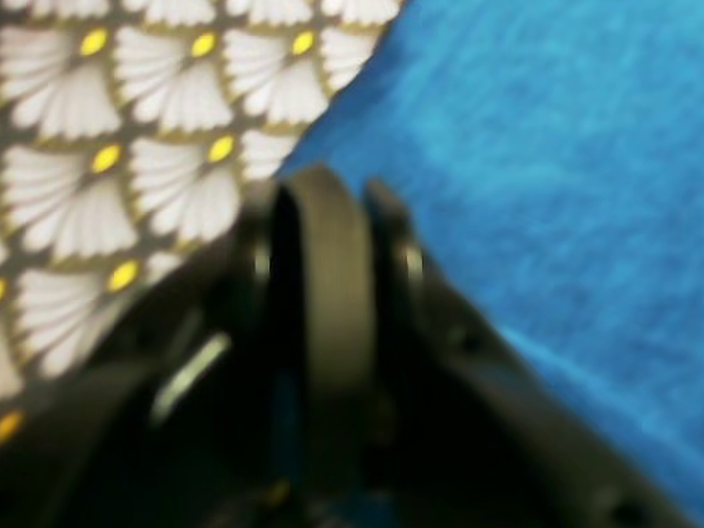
Operator: What's the z-distance of the point at (116, 411) from the camera (m)?
Robot: 0.074 m
Operator: What's the z-distance of the point at (3, 351) from the camera (m)?
Robot: 0.150 m
Operator: What's the z-distance of the point at (618, 395) from the camera (m)?
Robot: 0.220 m
Operator: What's the z-distance of the point at (103, 380) from the camera (m)?
Robot: 0.079 m
